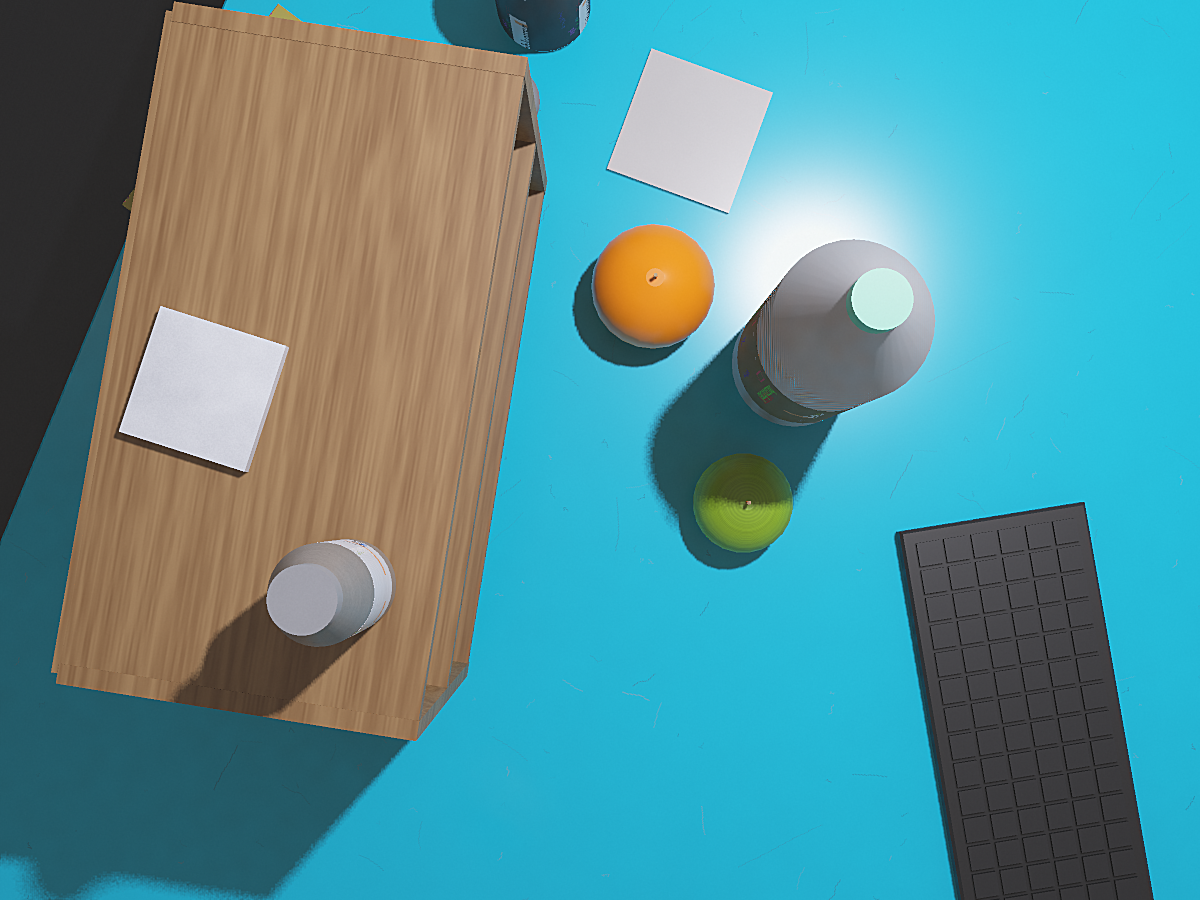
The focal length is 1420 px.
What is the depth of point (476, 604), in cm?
98.2
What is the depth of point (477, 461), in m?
0.853
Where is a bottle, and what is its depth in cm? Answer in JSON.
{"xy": [834, 334], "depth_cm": 72.4}
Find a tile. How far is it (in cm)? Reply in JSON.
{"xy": [204, 389], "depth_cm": 71.4}
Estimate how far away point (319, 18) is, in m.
1.009
